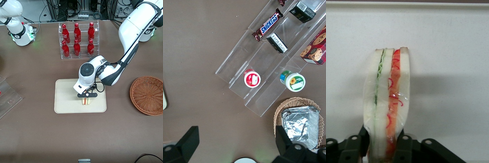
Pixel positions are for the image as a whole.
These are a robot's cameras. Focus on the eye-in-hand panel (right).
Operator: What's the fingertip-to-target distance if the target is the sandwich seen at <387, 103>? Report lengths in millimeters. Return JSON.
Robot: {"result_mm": 45}
